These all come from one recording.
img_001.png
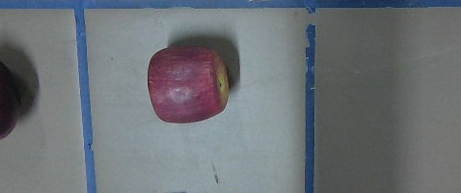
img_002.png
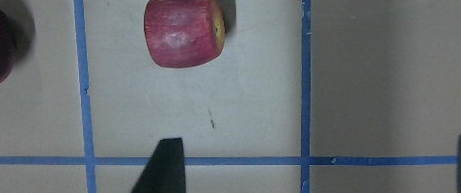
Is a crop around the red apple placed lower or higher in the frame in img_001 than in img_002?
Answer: lower
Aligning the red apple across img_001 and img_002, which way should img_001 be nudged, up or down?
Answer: up
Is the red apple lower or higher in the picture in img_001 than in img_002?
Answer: lower
